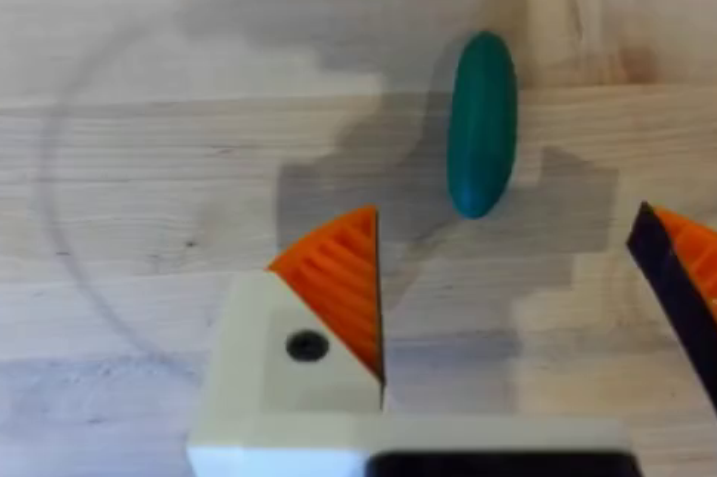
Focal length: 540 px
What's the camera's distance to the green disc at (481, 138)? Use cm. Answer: 21.6 centimetres.
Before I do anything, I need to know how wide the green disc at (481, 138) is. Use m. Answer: 0.026 metres.
